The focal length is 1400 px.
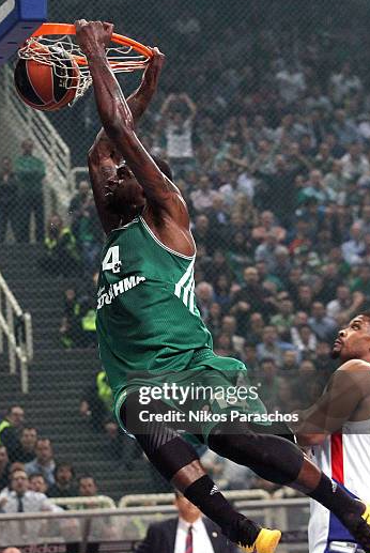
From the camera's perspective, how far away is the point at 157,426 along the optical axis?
5.92 metres

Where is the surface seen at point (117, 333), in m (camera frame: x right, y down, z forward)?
(-0.30, 0.25, 6.17)

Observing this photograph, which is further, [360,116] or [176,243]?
[360,116]

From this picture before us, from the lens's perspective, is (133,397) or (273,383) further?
(273,383)

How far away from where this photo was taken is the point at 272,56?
1255 centimetres

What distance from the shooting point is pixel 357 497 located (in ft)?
19.7

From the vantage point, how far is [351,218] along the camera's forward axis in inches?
492

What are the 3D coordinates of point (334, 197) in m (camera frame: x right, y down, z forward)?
(1.35, -0.72, 12.66)

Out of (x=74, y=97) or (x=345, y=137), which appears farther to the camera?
(x=345, y=137)

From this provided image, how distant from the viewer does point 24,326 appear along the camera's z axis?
11.1 metres

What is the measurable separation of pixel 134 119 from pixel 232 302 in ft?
16.8

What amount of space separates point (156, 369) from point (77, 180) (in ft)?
18.9

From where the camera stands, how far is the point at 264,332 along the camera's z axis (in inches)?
458

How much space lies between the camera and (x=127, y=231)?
20.4 ft

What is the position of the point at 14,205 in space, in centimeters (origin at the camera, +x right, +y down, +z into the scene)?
(-139, -58, 1141)

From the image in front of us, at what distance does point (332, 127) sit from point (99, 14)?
252cm

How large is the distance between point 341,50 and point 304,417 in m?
7.02

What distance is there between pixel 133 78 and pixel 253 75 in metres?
1.54

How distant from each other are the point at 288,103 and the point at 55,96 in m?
5.95

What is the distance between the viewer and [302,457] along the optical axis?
19.2 feet

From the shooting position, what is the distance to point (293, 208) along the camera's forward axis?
12.3 m
